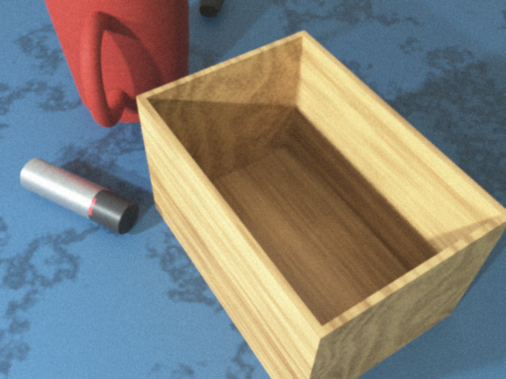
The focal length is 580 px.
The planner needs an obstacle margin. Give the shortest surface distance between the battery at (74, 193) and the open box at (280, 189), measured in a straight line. roughly 10 millimetres
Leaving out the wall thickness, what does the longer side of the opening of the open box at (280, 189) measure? roughly 128 millimetres
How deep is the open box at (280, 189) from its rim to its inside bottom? roughly 79 millimetres
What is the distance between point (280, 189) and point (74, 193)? roughly 111 millimetres
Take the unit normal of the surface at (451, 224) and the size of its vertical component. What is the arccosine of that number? roughly 90°
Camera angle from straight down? roughly 38°
